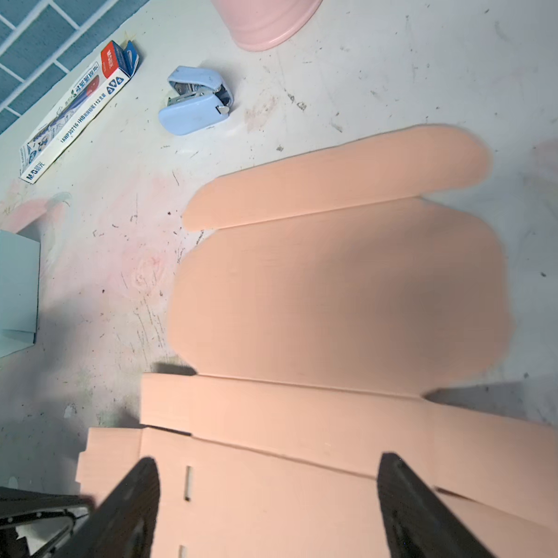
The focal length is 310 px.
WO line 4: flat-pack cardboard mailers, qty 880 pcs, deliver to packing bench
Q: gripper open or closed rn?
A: open
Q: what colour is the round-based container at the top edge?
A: It's pink.
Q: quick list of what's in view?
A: unfolded cardboard box, staple remover, small printed box, pink container, light blue object, gripper fingers
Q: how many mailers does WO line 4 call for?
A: 880 pcs
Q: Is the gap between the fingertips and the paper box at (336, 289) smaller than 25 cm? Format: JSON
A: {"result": true}
